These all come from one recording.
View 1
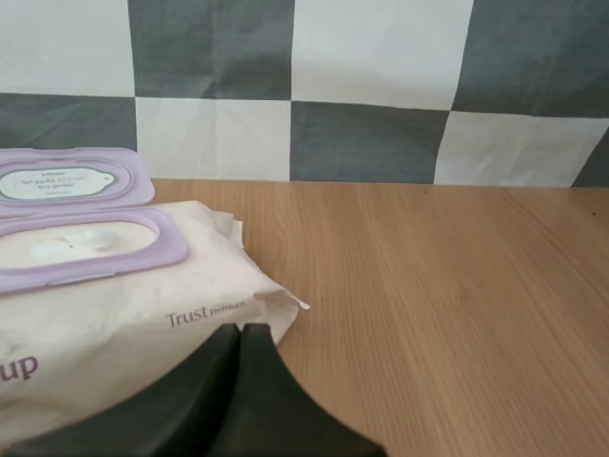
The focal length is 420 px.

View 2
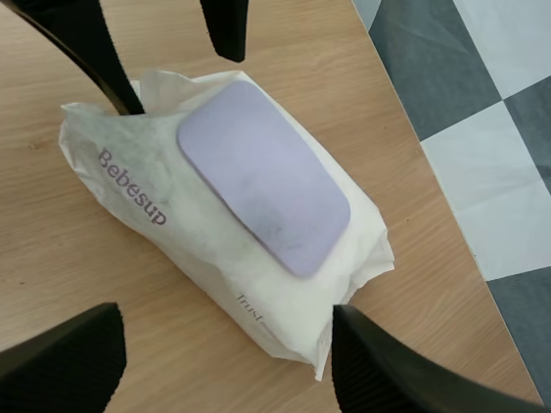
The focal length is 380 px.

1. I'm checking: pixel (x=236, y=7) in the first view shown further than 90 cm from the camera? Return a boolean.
False
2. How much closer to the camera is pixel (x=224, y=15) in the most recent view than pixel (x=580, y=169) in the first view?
24.1 cm
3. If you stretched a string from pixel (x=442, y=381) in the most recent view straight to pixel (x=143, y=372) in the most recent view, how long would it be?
Approx. 20.6 cm
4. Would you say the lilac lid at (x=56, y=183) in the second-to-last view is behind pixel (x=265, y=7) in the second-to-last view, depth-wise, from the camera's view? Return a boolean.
False
